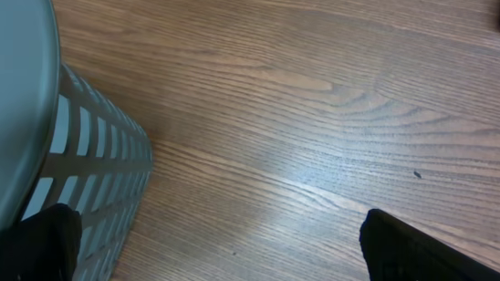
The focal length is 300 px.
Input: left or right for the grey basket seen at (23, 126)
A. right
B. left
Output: B. left
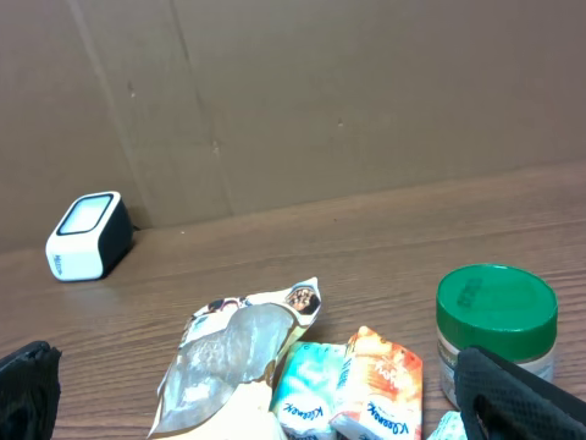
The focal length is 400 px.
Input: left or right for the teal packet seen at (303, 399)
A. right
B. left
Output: A. right
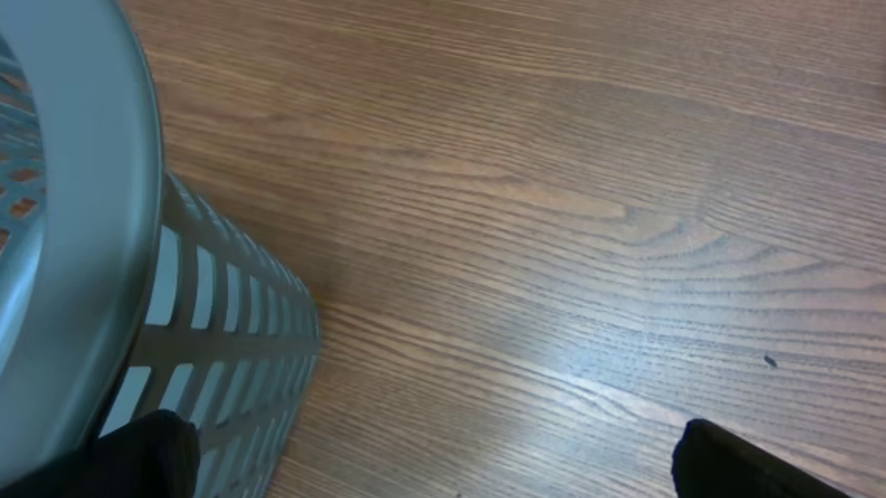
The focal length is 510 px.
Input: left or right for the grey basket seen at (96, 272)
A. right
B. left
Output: B. left
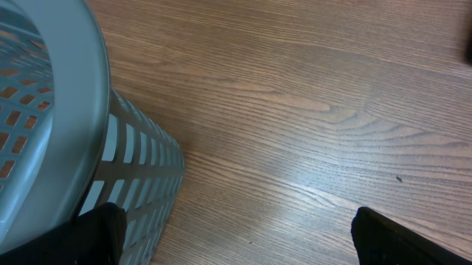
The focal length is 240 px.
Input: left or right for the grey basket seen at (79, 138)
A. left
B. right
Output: A. left
